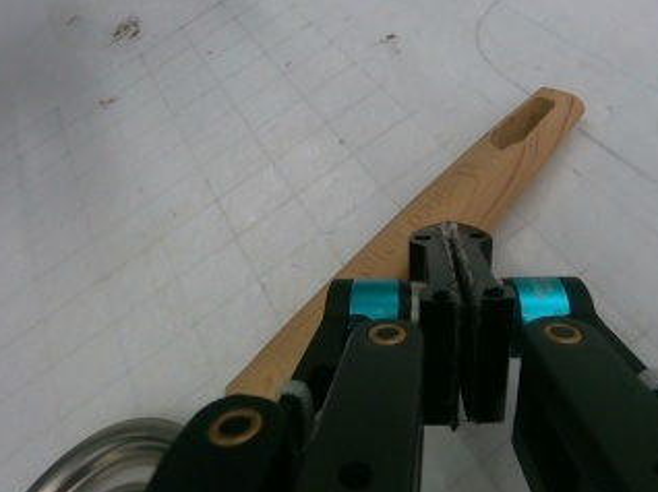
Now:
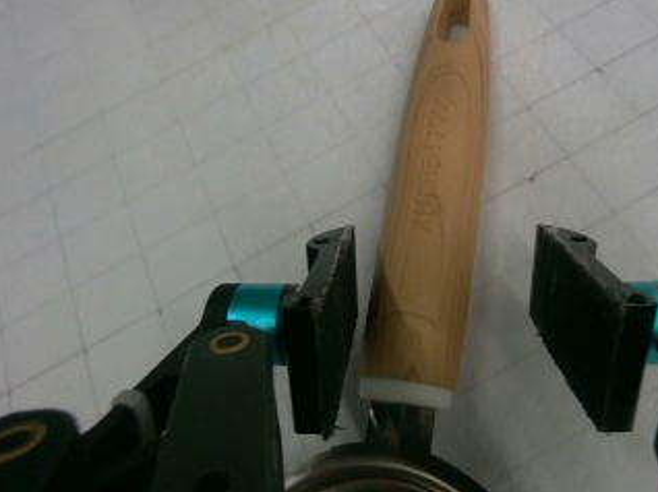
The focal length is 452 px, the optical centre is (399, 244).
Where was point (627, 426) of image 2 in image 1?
on the gripper
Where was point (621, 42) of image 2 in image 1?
hidden
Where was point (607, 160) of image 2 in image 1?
hidden
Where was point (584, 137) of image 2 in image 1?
hidden
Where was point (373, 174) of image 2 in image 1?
hidden
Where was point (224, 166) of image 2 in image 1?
[87, 420]
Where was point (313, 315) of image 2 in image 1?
on the gripper
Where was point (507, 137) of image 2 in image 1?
hidden
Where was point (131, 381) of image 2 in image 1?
out of view
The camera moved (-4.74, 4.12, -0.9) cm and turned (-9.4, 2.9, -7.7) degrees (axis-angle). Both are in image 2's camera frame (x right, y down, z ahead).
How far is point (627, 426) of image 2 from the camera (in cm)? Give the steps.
Match in image 1: it moves with the camera, so can't triangulate
Depth by eye ≈ 6.9 cm
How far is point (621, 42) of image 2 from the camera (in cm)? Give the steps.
Match in image 1: hidden, so can't triangulate
Depth by eye ≈ 13.2 cm
